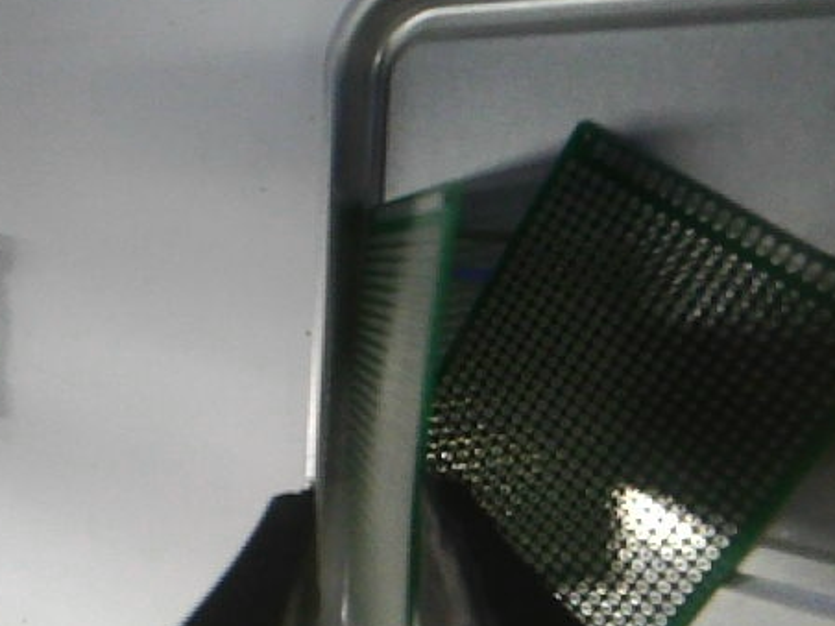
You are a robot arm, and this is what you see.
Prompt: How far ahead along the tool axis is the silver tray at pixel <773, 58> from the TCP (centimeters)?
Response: About 4.3cm.

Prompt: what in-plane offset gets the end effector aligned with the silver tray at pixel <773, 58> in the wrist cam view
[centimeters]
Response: Right by 5.9cm; up by 5.7cm.

